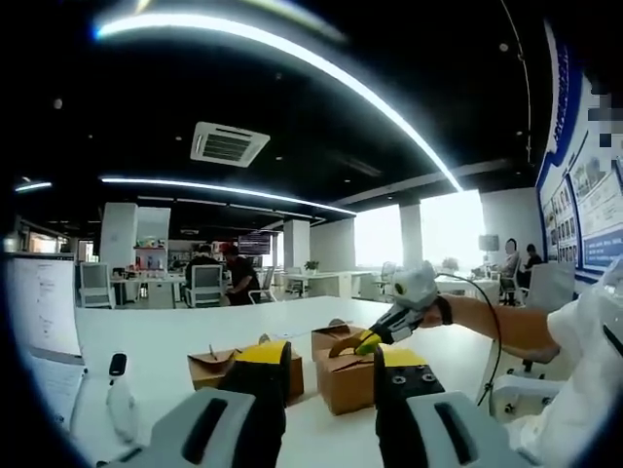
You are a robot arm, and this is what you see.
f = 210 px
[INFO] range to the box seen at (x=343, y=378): 0.26 m
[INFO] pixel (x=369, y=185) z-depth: 4.43 m
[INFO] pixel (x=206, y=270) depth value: 2.32 m
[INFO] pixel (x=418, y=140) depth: 2.15 m
